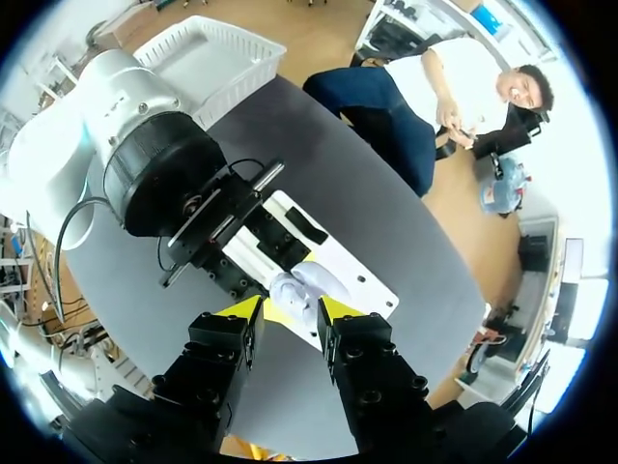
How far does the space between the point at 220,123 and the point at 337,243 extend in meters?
0.296

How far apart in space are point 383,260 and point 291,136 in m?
0.274

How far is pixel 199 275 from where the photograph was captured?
0.977 feet

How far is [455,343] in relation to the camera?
356 millimetres

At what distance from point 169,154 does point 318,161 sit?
29.6cm

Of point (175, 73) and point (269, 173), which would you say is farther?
point (175, 73)

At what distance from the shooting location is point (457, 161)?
128.9cm

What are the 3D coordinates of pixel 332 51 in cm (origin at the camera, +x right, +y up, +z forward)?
(29.7, 148.4, 125.7)

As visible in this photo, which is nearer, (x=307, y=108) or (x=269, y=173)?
(x=269, y=173)

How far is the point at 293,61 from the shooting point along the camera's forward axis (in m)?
1.197

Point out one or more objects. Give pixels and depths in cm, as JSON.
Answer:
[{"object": "case", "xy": [305, 284], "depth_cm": 12.8}]

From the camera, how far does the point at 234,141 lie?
32.2cm

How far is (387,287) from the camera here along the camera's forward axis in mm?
337

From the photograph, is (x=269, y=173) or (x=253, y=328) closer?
(x=253, y=328)

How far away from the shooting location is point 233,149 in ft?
1.052

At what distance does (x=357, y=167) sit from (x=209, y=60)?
1.401ft

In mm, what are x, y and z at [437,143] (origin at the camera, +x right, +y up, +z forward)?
(1128, 661, 1269)

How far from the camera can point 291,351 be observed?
1.002ft
